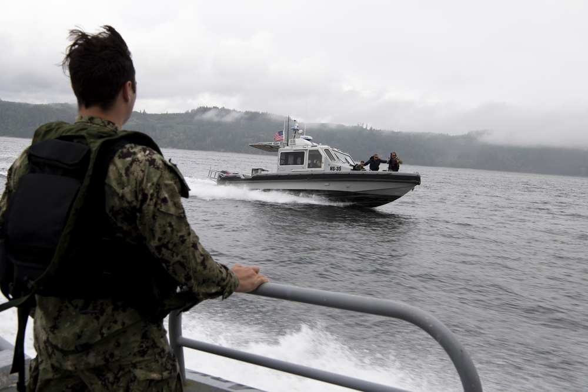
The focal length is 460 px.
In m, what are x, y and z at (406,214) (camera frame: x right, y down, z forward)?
(5.89, 0.95, 23.94)

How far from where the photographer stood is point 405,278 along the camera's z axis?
1034 centimetres

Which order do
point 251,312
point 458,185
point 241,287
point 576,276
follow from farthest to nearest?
point 458,185, point 576,276, point 251,312, point 241,287

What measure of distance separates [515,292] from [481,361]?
4460 millimetres

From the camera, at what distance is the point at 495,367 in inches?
228

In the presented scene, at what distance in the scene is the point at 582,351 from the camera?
6.74 meters

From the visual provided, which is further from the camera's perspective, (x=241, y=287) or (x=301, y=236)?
(x=301, y=236)

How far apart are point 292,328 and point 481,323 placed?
329 centimetres

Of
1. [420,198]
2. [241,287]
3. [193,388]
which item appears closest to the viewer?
[241,287]

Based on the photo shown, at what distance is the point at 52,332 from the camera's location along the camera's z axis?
1.33 m

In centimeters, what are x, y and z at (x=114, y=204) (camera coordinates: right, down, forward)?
(-48, 2, 123)

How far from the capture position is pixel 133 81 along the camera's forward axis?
1.40 metres

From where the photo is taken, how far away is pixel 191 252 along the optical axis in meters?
1.31

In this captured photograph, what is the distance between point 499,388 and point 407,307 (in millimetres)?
4624

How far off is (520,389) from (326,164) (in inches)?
598

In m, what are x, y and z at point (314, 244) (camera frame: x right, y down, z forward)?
(0.59, 1.41, 13.24)

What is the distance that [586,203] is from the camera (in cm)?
4644

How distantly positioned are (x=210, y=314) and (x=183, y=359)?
446 centimetres

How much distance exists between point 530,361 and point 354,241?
322 inches

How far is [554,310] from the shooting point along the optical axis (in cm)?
874

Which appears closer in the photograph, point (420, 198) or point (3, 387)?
point (3, 387)

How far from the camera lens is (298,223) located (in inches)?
659
